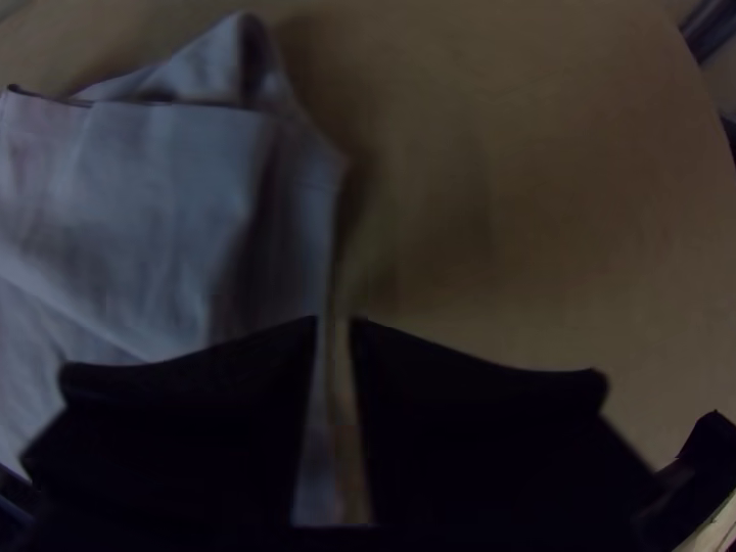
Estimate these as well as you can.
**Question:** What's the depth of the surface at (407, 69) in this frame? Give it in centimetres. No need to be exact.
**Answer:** 14 cm.

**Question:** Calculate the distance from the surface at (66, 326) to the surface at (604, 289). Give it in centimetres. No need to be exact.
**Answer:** 24 cm.

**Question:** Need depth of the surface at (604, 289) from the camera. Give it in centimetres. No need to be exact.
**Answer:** 13 cm.

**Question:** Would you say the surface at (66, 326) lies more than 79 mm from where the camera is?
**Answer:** Yes.

